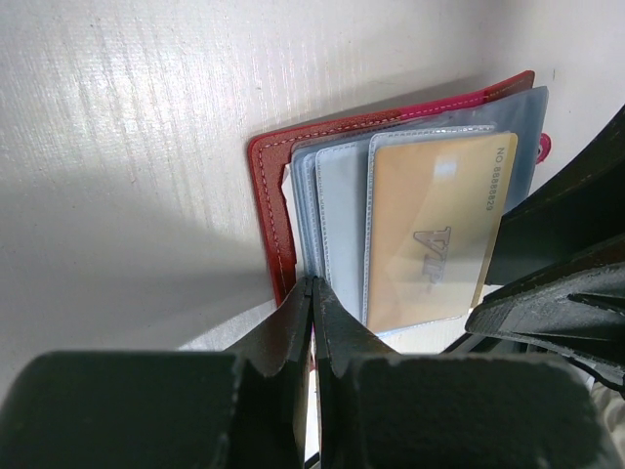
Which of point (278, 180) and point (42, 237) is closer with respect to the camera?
point (42, 237)

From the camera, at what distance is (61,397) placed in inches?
1.22

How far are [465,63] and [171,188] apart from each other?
151 millimetres

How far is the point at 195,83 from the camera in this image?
0.339ft

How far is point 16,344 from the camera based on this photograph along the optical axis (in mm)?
93

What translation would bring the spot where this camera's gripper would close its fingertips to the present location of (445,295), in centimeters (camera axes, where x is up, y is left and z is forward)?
(-0.6, -5.8, 1.5)

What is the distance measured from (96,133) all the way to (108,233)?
2.5cm

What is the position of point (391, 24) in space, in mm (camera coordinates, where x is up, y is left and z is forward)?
(81, -29, 143)

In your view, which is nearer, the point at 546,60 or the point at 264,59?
the point at 264,59

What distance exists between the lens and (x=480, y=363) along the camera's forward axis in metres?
0.03

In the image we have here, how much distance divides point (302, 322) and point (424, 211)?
0.224ft

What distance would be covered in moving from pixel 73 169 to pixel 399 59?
0.404ft

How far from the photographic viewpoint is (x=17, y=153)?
0.08 m

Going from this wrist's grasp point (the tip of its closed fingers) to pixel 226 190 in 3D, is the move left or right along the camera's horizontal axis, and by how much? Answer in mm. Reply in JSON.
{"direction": "left", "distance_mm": 26}

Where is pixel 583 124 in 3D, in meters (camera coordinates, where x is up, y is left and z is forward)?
(0.095, -0.220, 0.310)

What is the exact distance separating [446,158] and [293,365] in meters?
0.09

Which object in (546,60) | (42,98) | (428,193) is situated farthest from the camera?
(546,60)

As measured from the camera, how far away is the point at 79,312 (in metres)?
0.10

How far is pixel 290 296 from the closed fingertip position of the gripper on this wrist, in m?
0.03

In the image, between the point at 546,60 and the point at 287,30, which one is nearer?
the point at 287,30

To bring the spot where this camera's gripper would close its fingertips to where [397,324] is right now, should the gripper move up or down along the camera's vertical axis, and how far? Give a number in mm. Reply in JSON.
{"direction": "down", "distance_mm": 19}

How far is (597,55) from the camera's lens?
11.29 inches

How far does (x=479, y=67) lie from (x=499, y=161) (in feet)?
0.26

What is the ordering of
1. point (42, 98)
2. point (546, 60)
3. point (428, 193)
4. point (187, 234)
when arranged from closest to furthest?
point (42, 98) < point (187, 234) < point (428, 193) < point (546, 60)

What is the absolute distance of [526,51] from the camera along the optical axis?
0.708ft

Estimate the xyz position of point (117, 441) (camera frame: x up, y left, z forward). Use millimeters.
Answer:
(-15, 15, 29)

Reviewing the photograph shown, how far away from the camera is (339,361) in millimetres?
70
